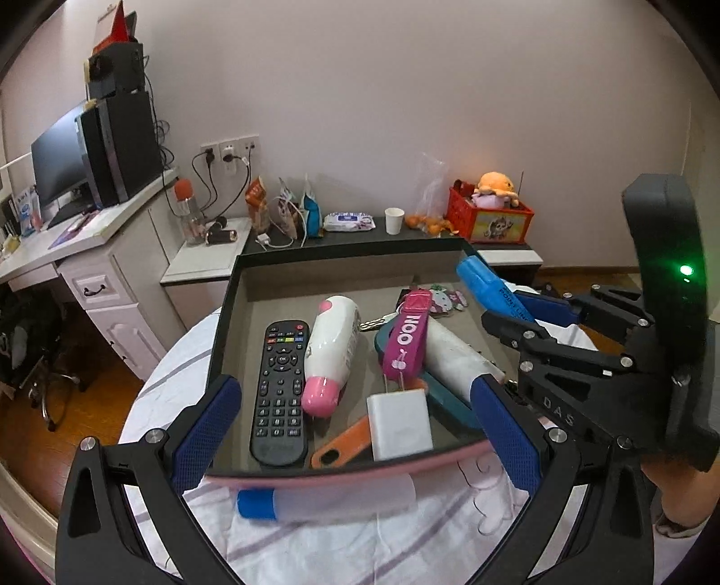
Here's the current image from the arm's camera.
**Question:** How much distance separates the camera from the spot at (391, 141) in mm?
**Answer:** about 926mm

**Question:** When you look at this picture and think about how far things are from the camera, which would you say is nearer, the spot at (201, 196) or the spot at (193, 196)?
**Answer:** the spot at (193, 196)

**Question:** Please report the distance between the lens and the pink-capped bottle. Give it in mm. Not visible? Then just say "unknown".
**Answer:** about 212mm

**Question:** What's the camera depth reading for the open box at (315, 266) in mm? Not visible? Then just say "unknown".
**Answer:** about 315mm

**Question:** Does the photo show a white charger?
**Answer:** yes

